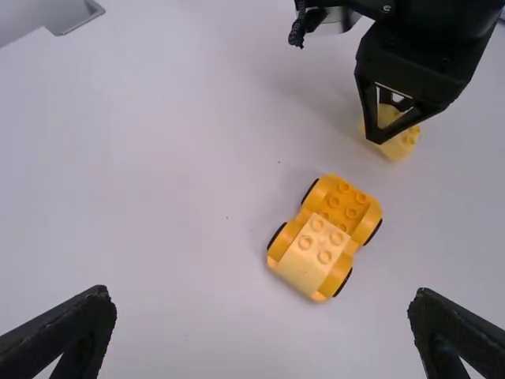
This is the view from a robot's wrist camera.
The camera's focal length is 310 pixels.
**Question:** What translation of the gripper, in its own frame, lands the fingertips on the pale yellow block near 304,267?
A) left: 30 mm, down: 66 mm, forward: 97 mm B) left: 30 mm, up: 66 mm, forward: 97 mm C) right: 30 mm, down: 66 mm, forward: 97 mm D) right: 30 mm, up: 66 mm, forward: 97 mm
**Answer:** C)

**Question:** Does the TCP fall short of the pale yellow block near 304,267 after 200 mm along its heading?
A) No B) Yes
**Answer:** A)

